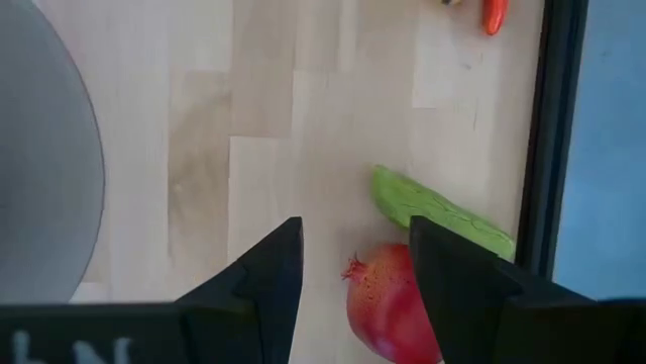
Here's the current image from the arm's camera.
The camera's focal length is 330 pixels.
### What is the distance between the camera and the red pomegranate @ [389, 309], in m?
About 0.205 meters

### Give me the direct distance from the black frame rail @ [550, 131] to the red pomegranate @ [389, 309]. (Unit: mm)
About 187 millimeters

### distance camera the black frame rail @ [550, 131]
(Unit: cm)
About 25.2 centimeters

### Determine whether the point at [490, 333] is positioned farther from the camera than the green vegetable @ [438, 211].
Nope

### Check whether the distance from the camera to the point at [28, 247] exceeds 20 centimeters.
Yep

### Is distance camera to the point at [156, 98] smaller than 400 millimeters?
Yep

